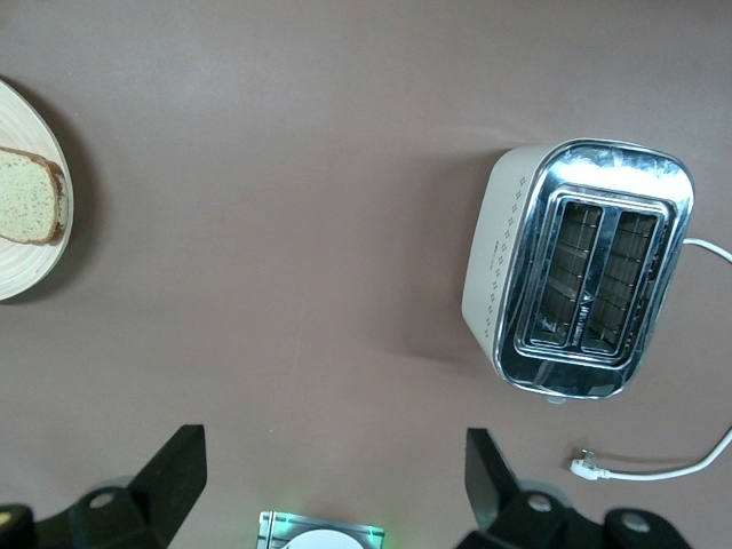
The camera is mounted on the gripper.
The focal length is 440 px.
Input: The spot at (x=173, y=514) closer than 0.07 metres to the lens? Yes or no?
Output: No.
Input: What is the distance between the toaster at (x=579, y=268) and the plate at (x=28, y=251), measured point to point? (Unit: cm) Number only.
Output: 65.6
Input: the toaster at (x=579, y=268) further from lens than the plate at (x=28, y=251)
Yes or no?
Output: No.
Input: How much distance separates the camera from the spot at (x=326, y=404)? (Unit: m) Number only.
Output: 0.643
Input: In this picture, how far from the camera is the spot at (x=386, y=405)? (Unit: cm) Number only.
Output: 64.4
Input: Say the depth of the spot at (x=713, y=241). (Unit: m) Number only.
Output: 0.588
